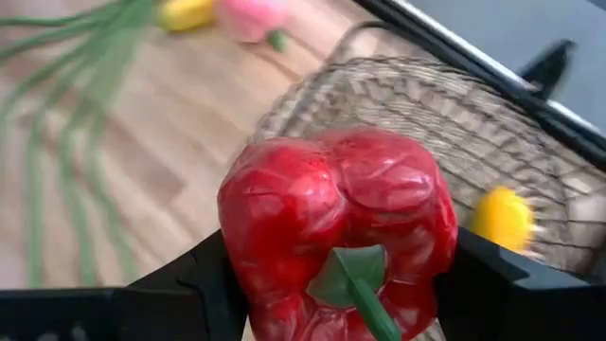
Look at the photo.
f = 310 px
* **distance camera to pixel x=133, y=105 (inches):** 15.2
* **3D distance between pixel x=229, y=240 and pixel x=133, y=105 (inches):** 15.3
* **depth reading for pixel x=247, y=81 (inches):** 15.4
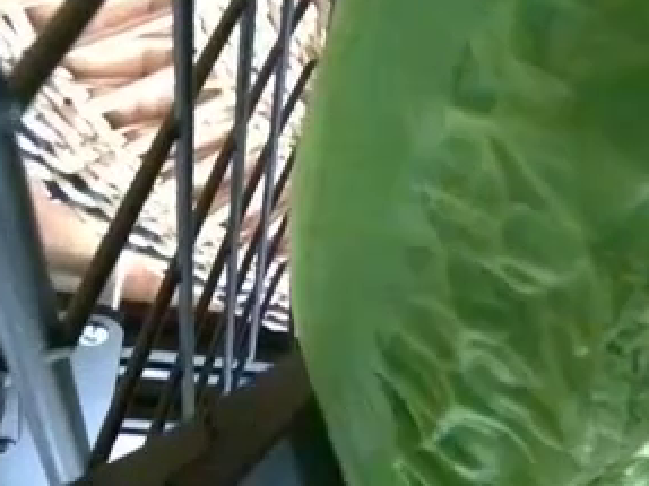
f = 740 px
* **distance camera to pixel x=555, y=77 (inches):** 2.2
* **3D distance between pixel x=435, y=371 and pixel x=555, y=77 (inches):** 1.2
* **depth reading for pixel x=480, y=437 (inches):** 2.8
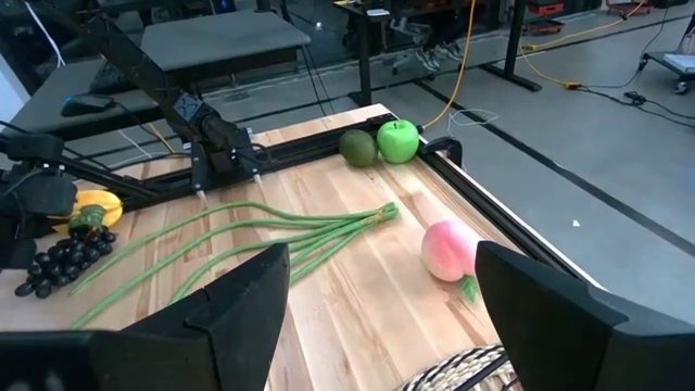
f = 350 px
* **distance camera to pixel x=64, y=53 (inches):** 110.8
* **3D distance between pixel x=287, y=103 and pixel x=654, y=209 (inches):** 105.3
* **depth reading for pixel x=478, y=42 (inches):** 161.7
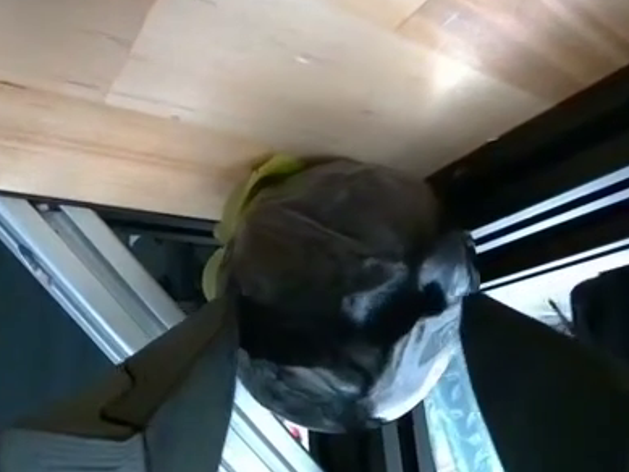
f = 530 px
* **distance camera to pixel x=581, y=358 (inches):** 2.9
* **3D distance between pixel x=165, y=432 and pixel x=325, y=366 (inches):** 1.8
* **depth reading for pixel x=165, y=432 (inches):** 2.5
